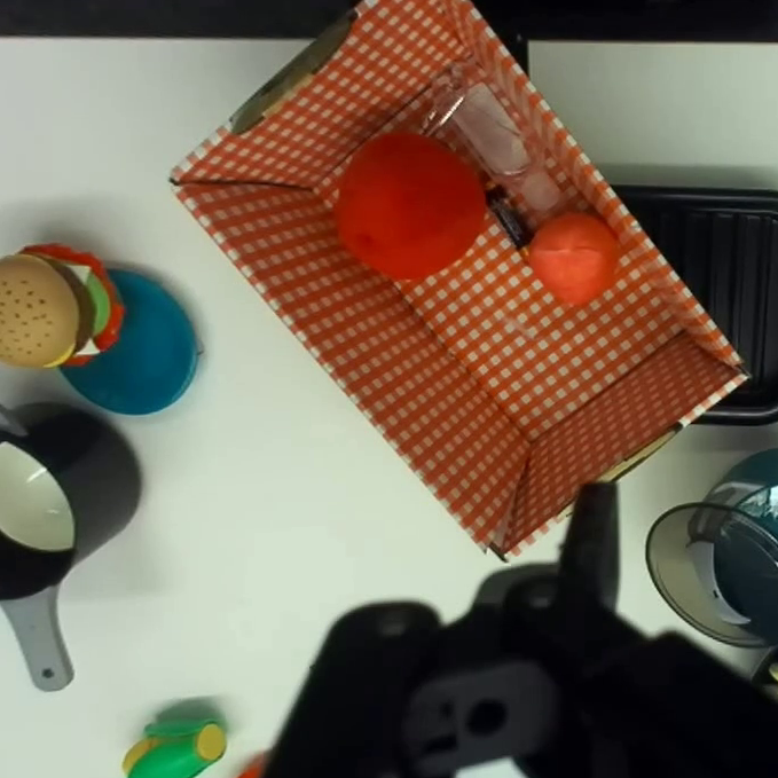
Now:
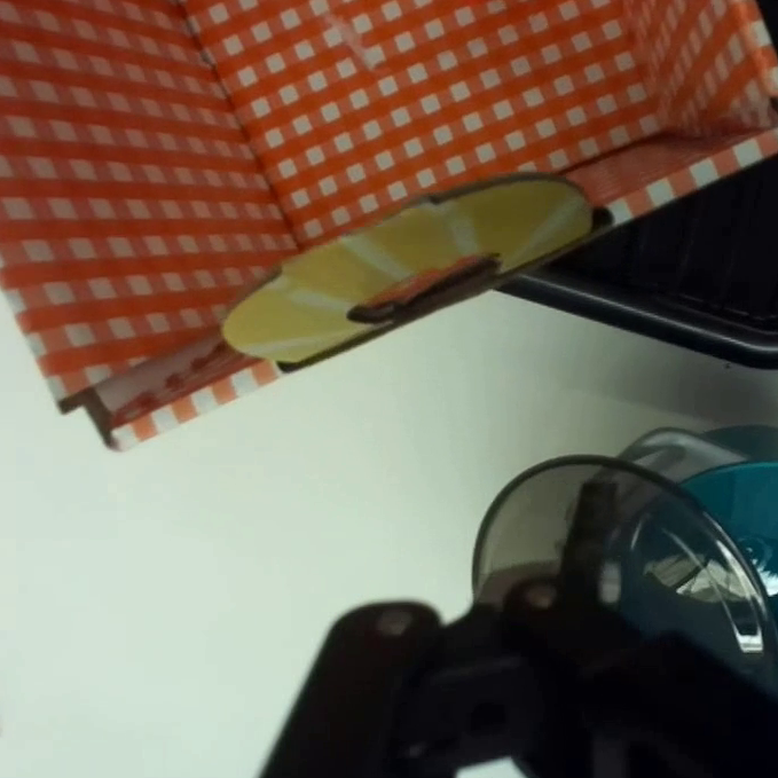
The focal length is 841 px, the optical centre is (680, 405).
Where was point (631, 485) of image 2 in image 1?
[711, 513]
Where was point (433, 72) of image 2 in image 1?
[563, 332]
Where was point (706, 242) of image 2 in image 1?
hidden
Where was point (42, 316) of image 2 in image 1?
[468, 519]
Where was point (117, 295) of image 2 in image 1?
[482, 497]
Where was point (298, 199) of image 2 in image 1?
[513, 409]
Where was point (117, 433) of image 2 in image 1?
[506, 556]
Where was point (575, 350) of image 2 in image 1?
hidden
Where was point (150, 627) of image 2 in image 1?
hidden
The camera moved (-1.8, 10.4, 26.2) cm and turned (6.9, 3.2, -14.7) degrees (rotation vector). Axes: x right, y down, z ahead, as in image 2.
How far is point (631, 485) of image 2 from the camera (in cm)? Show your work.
In image 1: (711, 513)
Lens distortion: small
With the camera's turn undone = (711, 513) rotated by (-6.9, -3.2, 14.7) degrees = (622, 615)
Disparity in y = 615 − 485 = 130 px
Pixels from centre = 615 − 405 = 210 px
Depth = (focal length × move down − pixels from centre × move ahead) ÷ disparity = (841 × 10.4 − 210 × 26.2) ÷ 130 = (8746.4 − 5502) ÷ 130 = 3244.4 ÷ 130 = 25.0 cm
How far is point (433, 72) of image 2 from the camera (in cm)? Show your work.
In image 1: (563, 332)
Lens distortion: small
With the camera's turn undone = (563, 332) rotated by (-6.9, -3.2, 14.7) degrees = (525, 399)
Disparity in y = 399 − 72 = 327 px
Pixels from centre = 399 − 405 = -6 px
Depth = (focal length × move down − pixels from centre × move ahead) ÷ disparity = (841 × 10.4 − (-6) × 26.2) ÷ 327 = (8746.4 − (-157.2)) ÷ 327 = 8903.6 ÷ 327 = 27.2 cm
